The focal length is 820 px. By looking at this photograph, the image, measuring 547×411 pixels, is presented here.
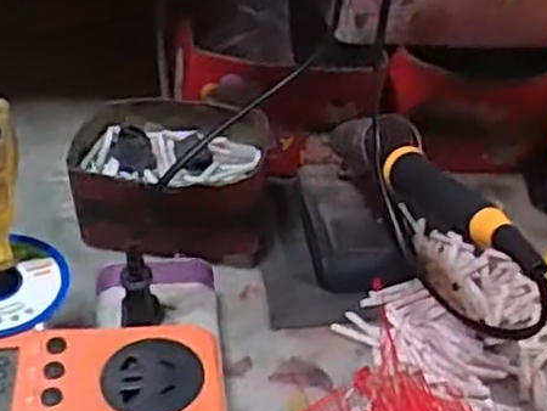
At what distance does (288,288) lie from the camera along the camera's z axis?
1.556 ft

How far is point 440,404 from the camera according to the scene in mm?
419

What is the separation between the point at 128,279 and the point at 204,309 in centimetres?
5.2

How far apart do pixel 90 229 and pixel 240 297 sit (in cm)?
9.9

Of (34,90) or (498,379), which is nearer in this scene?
(498,379)

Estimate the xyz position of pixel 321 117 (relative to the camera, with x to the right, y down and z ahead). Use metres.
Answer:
(0.032, -0.058, 0.541)

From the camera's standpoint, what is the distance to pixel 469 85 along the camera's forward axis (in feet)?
1.72

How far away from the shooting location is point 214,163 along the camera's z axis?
509 mm

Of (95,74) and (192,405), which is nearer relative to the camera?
(192,405)

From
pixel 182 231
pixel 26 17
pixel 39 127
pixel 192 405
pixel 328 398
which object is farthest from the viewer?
pixel 26 17

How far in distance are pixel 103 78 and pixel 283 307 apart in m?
0.32

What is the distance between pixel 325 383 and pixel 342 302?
0.06m

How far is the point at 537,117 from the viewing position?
0.58m

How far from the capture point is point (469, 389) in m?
0.42

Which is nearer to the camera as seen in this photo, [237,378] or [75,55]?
[237,378]

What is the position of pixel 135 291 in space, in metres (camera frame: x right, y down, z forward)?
(-0.066, 0.041, 0.391)

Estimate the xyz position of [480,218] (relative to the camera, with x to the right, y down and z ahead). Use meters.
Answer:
(0.087, 0.005, 0.342)

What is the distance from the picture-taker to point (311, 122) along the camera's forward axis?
1.784ft

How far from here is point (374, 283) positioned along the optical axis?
479 mm

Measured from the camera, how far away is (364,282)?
0.48 m

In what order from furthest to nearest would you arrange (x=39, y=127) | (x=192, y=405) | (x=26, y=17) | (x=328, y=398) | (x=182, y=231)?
(x=26, y=17) > (x=39, y=127) > (x=182, y=231) > (x=328, y=398) > (x=192, y=405)

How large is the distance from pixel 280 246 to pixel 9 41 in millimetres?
337

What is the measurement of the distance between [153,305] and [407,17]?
0.855ft
